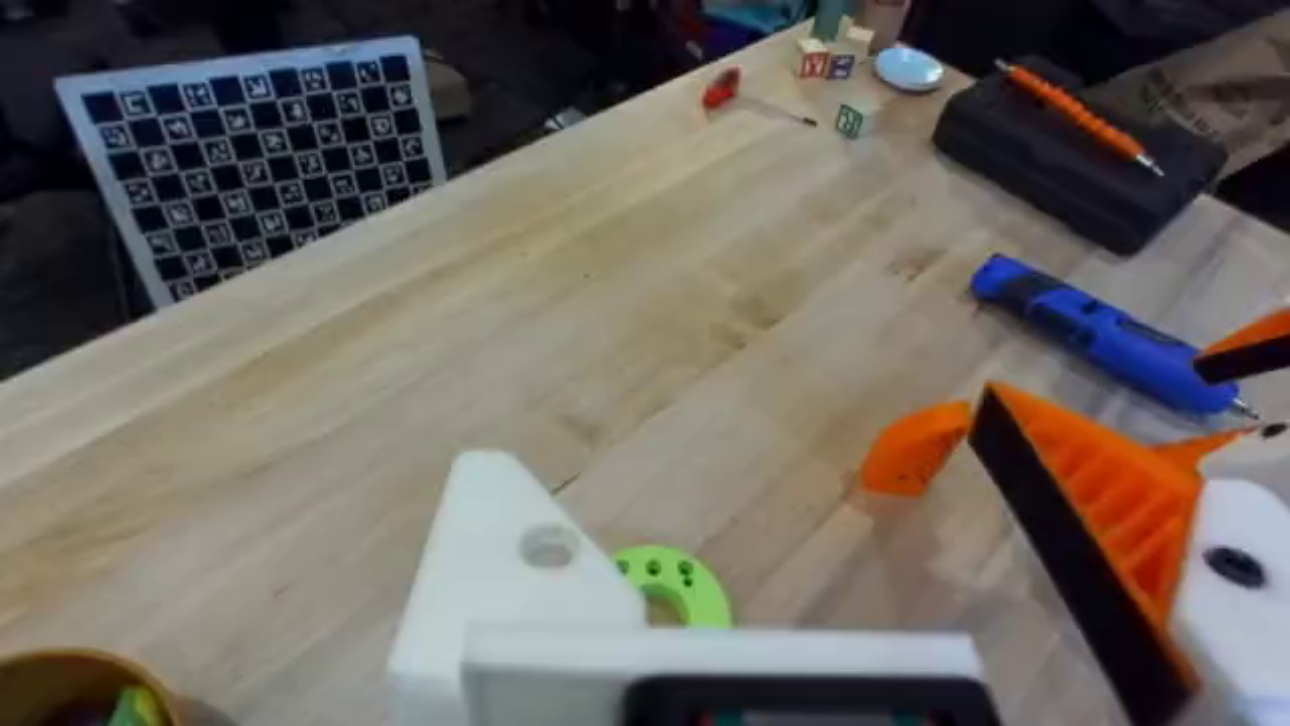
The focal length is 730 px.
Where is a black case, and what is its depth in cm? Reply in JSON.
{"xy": [1000, 134], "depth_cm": 72.3}
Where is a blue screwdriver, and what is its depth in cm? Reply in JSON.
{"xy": [1143, 355], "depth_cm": 56.5}
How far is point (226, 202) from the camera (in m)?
1.490
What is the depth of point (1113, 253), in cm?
70.3
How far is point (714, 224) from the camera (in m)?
0.680
